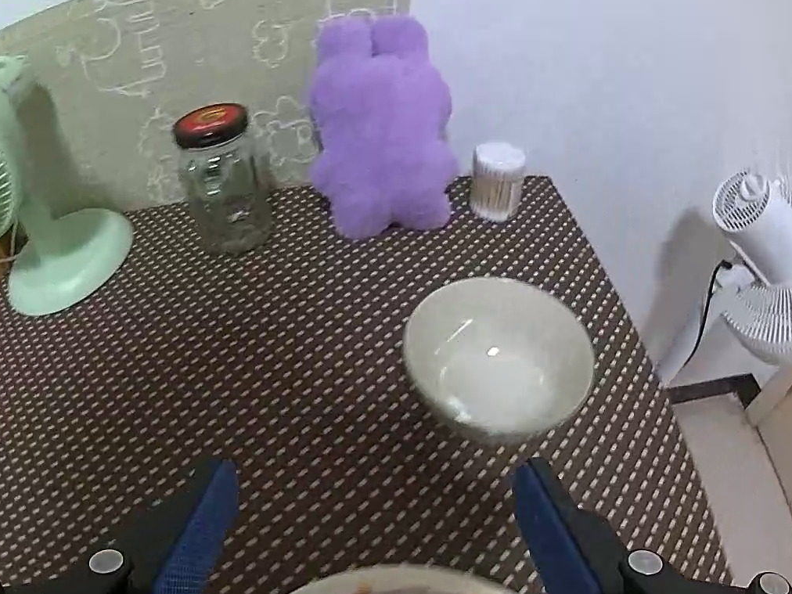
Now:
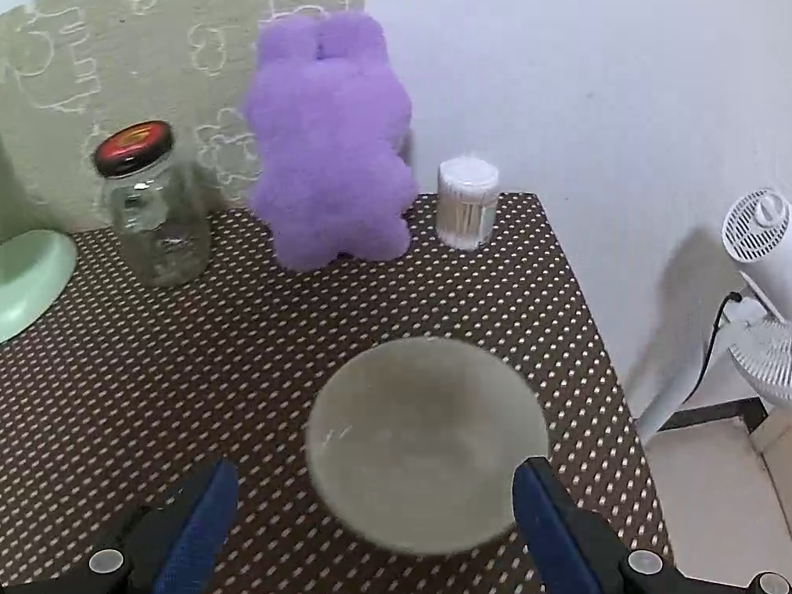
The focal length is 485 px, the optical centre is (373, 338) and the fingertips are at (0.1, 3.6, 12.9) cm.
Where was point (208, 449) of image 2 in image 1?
[270, 404]
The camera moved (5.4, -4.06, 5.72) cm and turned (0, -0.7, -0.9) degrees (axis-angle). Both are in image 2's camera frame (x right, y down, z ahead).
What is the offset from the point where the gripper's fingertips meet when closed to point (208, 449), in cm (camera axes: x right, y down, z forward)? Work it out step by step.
In image 1: (270, 404)
Lens distortion: too large to triangulate
Depth ≈ 31.1 cm
Right of the camera ≈ -11.2 cm
Down from the camera ≈ 7.6 cm
Offset = (right, down, depth) − fingertips = (-11.2, 7.6, 31.1) − (0.1, 3.6, 12.9) = (-11.3, 4.0, 18.2) cm
Between the fingers? no
